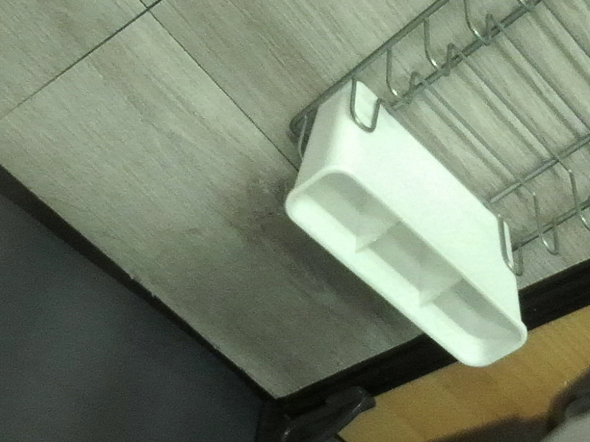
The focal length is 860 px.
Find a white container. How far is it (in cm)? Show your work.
Location: (377, 202)
Edges: (310, 135), (521, 344)
Span in pixels = sqrt((521 - 310)**2 + (344 - 135)**2) = 297 px
Physical span ~ 16.3 cm
Distance from the camera = focal length * physical span / span in pixels = 860 * 16.3 / 297 = 47.2 cm
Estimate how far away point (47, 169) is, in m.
0.555
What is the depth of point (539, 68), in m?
0.481
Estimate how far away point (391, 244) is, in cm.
44.9
